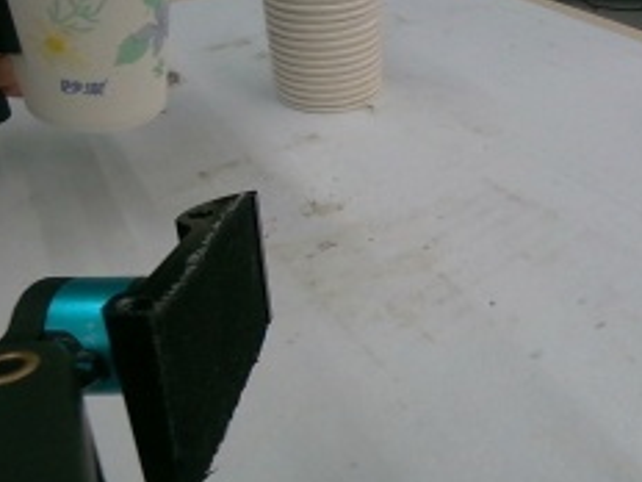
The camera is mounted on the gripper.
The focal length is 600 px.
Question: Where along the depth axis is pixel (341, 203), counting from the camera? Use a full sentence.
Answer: In camera coordinates, pixel (341, 203) has a depth of 31.2 cm.

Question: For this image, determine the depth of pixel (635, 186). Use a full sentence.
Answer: In this image, the depth of pixel (635, 186) is roughly 29.9 cm.

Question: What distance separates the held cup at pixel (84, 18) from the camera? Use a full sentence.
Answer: The distance between the lens and the held cup at pixel (84, 18) is 22.1 cm.

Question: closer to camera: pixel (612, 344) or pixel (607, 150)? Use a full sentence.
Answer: In the depth comparison of pixel (612, 344) and pixel (607, 150), the closer one is pixel (612, 344).

